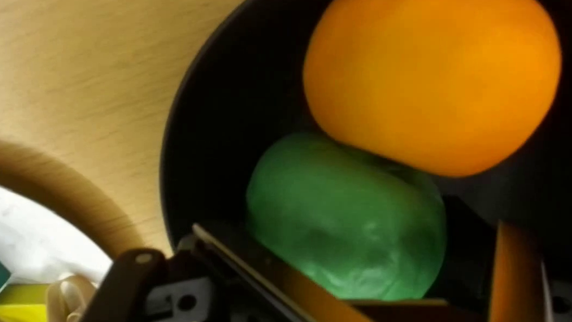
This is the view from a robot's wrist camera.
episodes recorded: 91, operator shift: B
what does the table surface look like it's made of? Light wood or wood-effect laminate
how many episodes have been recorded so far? 91 episodes have been recorded so far.
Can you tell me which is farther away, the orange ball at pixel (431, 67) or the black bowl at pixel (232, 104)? the black bowl
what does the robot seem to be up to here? It seems to be picking up or placing a rounded item in a dark bowl.
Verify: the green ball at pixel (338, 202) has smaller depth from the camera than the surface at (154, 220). yep
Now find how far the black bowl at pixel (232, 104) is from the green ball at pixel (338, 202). approx. 6.2 cm
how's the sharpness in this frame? Soft and a bit blurry
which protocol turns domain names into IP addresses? DNS
